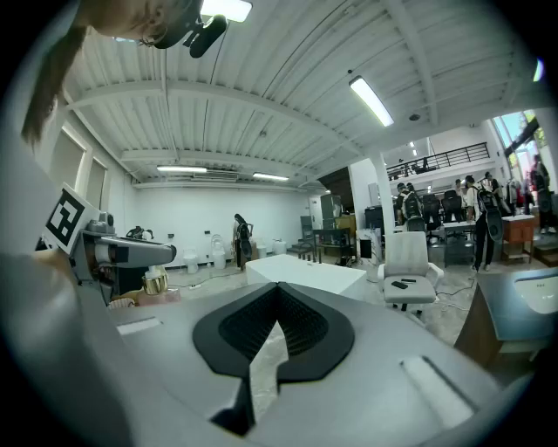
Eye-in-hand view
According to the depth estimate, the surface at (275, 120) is 1.94 m from the camera.
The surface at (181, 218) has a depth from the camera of 3.38 m.
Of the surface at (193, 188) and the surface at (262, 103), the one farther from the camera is the surface at (193, 188).
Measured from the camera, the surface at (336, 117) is 1.87 m away.
